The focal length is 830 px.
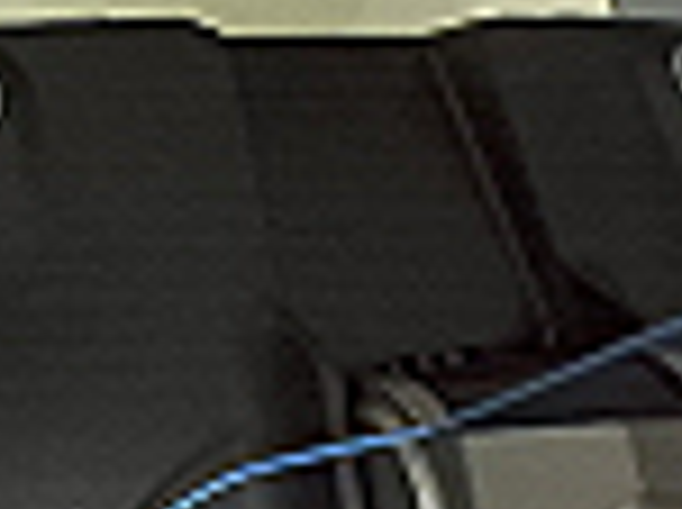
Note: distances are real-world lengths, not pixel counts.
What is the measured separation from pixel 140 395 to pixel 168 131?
0.506 ft

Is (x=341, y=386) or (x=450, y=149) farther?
(x=450, y=149)

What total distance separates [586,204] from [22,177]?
1.197 ft

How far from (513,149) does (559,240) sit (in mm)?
67

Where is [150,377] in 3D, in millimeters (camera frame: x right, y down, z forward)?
(-100, 65, 428)

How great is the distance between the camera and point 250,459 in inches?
16.82

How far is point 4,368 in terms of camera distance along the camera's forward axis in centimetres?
40.7

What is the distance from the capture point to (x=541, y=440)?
343mm

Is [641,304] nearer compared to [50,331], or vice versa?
[50,331]

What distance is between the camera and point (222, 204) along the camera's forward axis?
47.2 cm

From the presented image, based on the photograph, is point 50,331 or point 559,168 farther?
point 559,168

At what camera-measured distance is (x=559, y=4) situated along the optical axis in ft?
3.406

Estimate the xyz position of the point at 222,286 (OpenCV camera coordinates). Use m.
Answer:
(-0.066, 0.018, 0.456)

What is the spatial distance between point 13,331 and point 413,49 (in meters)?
0.363

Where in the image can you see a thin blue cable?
(531, 386)

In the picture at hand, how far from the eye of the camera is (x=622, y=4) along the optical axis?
1059mm

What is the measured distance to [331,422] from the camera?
40.9 centimetres

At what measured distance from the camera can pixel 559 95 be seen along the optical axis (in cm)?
60.4
